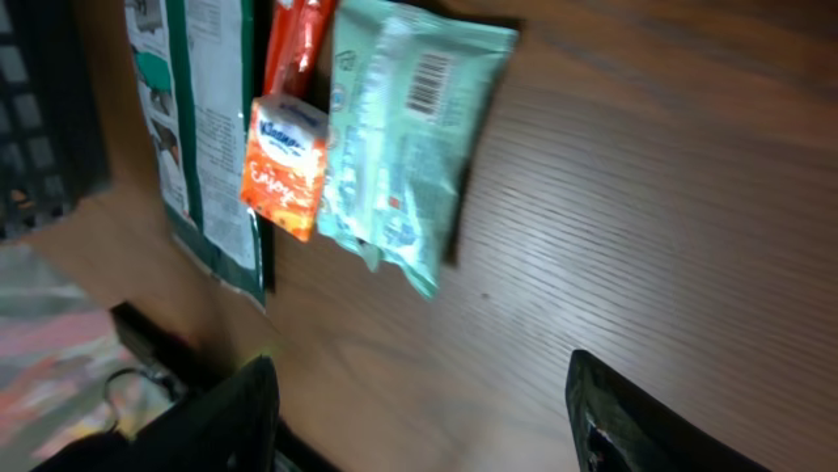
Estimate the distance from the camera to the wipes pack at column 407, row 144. 7.5 inches
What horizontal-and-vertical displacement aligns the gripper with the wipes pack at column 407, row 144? 0.2 inches to the left, then 1.1 inches up
